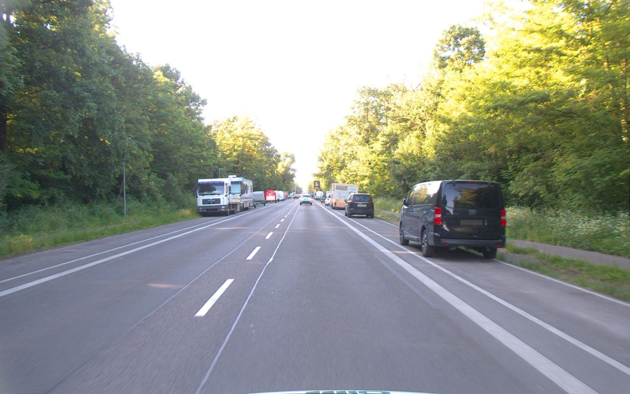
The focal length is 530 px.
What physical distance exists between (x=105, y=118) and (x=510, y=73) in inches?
968

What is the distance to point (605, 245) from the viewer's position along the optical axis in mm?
15652

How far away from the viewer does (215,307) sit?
7.19m

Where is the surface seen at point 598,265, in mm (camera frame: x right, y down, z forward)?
(6274, 1525, 11918)

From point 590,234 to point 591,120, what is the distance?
18.0 ft

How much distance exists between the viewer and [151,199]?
4467cm

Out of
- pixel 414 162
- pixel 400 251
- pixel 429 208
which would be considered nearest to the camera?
pixel 429 208

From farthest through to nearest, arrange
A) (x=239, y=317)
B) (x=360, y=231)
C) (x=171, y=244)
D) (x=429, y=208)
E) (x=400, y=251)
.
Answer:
(x=360, y=231)
(x=171, y=244)
(x=400, y=251)
(x=429, y=208)
(x=239, y=317)

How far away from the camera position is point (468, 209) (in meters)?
12.8

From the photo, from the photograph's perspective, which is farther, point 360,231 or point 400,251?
point 360,231

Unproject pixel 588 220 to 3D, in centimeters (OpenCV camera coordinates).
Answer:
(883, 85, 1745)

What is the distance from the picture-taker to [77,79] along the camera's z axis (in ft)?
86.6

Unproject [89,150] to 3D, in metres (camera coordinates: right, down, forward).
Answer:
(-14.92, -2.69, 34.24)

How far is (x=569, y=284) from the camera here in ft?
31.7

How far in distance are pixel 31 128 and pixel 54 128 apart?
167 cm

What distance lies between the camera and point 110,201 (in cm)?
4072

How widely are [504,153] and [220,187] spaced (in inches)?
850

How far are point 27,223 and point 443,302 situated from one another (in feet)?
75.2

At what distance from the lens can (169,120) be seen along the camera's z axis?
176 feet

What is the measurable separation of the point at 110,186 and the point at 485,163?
2804cm

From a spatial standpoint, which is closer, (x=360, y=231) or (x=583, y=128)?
(x=583, y=128)

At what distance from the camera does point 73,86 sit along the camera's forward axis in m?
26.2

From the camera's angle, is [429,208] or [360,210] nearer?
[429,208]
